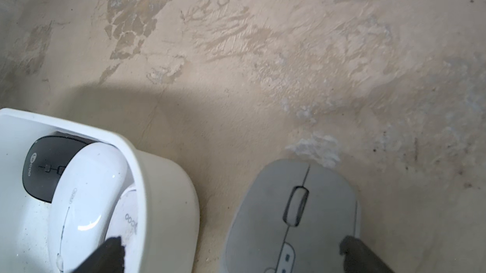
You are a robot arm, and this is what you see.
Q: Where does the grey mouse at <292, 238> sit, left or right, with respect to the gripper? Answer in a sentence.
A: In this image, the grey mouse at <292, 238> sits on the gripper's right.
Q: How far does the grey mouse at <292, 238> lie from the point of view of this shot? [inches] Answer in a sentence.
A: Measured from the camera, the grey mouse at <292, 238> is 4.9 in away.
